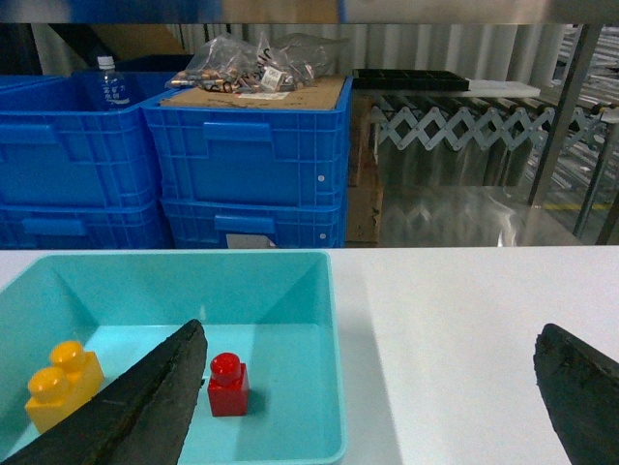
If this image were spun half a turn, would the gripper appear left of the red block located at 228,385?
yes
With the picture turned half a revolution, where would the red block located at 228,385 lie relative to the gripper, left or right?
right
